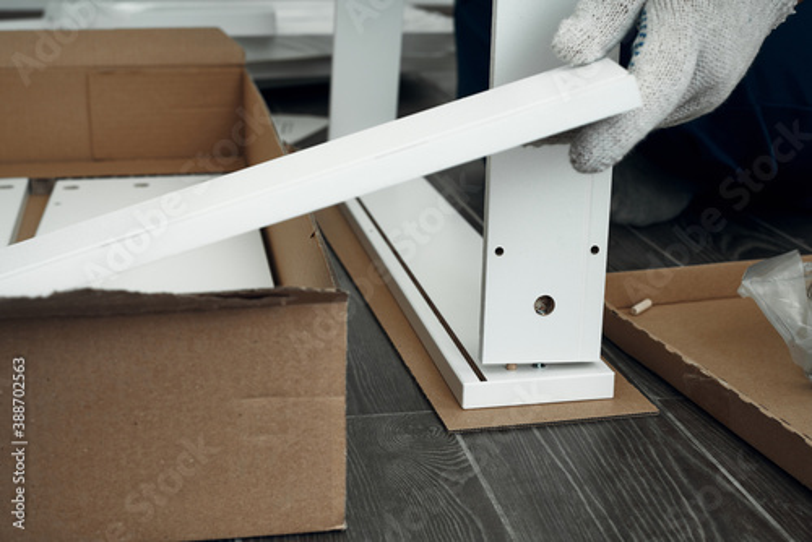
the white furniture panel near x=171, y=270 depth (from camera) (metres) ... 1.42
